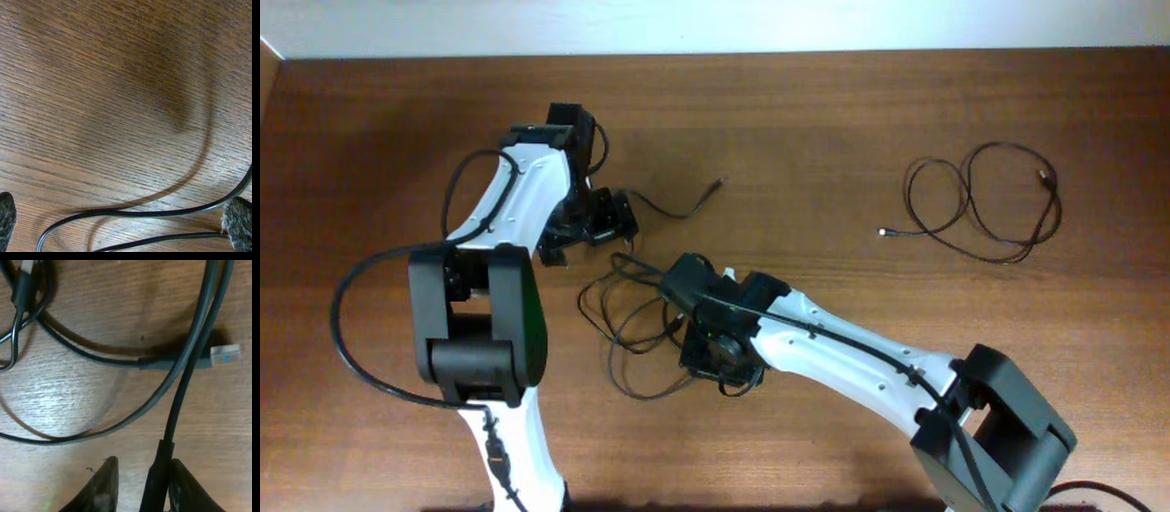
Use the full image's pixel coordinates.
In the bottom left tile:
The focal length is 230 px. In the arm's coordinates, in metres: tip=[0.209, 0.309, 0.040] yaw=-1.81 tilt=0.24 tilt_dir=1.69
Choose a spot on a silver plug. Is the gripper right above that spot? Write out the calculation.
Silver plug: at (225, 352)
Going straight down, the gripper lands at: (164, 403)
Error right in the image ≈ 0.028 m
Error up in the image ≈ 0.038 m
Image right, in the arm's axes = (cos(yaw), sin(yaw)) = (cos(-1.81), sin(-1.81)) = (-0.237, -0.972)
Image up, in the arm's axes = (-sin(yaw), cos(yaw)) = (0.972, -0.237)
Move = error right × image right + error up × image up = 0.028 × (-0.237, -0.972) + 0.038 × (0.972, -0.237) = (0.030, -0.036) m
New position = tip + move = (0.209, 0.309) + (0.030, -0.036) = (0.239, 0.273) m
Distance to move = √(0.030² + (-0.036)²) = 0.047 m
Lined up (within 0.02 m)? 0.047 ≥ 0.02, so no
